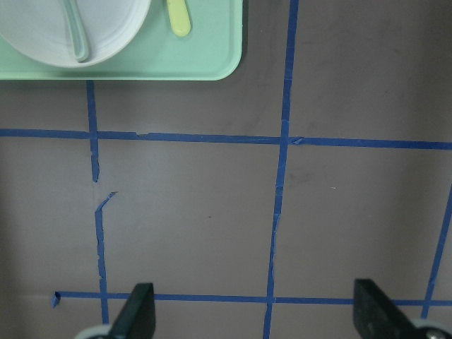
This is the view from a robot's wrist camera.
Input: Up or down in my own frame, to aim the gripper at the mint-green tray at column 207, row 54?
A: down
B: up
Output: B
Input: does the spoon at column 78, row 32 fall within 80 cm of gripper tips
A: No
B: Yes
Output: B
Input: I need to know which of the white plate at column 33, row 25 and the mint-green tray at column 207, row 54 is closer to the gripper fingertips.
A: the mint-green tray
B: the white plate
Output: A
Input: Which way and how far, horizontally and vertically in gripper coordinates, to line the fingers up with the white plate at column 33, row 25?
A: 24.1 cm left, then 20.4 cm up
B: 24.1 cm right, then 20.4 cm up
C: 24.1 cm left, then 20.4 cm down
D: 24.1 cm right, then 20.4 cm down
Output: A
